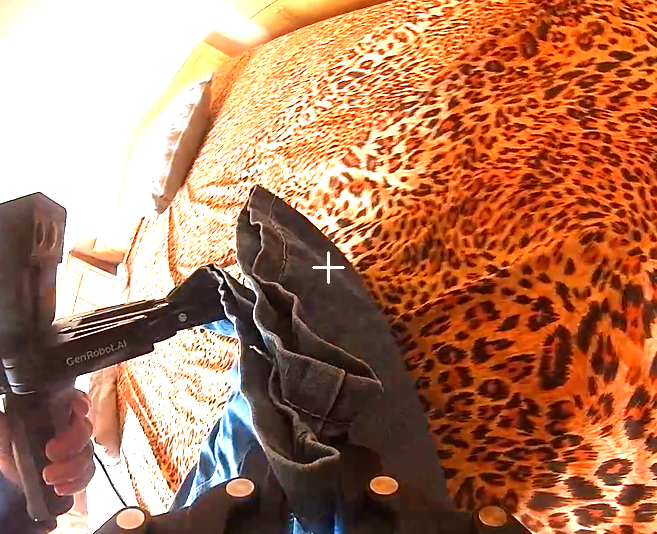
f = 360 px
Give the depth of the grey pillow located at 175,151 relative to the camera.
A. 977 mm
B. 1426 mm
A. 977 mm
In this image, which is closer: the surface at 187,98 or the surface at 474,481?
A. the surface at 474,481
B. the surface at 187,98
A. the surface at 474,481
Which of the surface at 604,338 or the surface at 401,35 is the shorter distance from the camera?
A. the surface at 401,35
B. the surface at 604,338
B. the surface at 604,338
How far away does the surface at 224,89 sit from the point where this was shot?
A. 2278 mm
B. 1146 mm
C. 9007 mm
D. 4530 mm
B. 1146 mm
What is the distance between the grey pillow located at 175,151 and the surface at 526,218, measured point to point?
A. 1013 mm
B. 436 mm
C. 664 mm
A. 1013 mm
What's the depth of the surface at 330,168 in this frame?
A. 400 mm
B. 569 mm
A. 400 mm
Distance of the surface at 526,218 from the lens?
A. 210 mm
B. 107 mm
A. 210 mm
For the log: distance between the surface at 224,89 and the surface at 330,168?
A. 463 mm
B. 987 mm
B. 987 mm
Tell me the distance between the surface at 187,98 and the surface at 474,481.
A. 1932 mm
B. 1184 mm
B. 1184 mm
